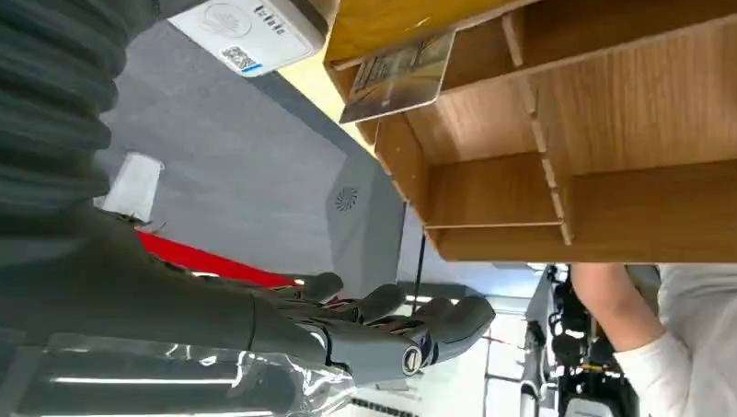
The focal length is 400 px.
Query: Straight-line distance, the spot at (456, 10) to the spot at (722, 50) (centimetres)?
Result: about 13 centimetres
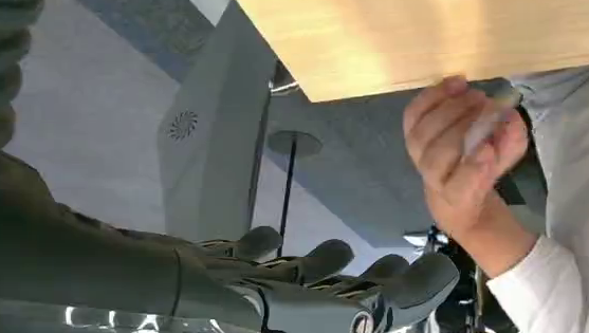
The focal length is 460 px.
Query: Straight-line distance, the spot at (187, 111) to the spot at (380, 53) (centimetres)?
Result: about 83 centimetres
